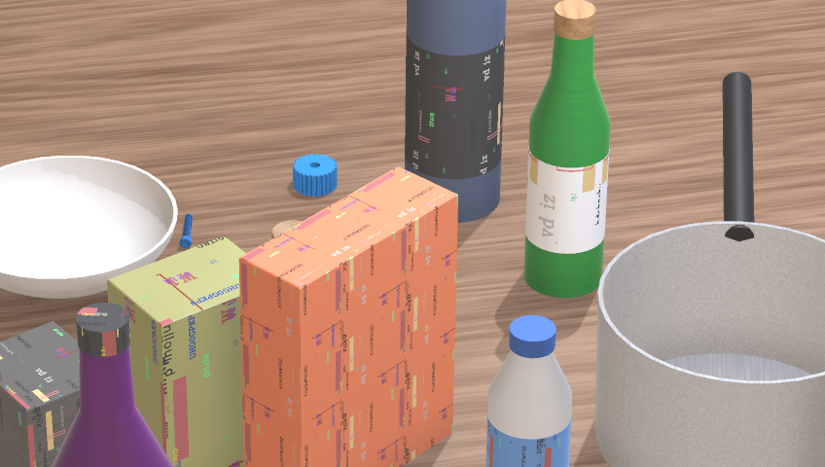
what depth is the box @ (352, 330) at
=> About 197 cm
How far from the bottle @ (529, 401) is the bowl @ (79, 224)?
=> About 53 cm
Which lies at a shorter distance from the camera: the bowl @ (79, 224) or the bottle @ (529, 401)?
=> The bottle
What's the depth of the bolt @ (187, 232) in this frame?
=> About 231 cm
